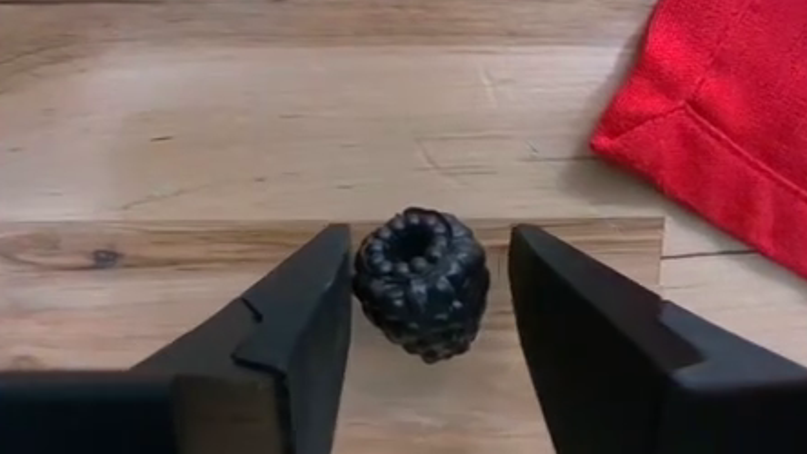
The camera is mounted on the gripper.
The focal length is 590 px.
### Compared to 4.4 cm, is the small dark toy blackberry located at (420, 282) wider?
No

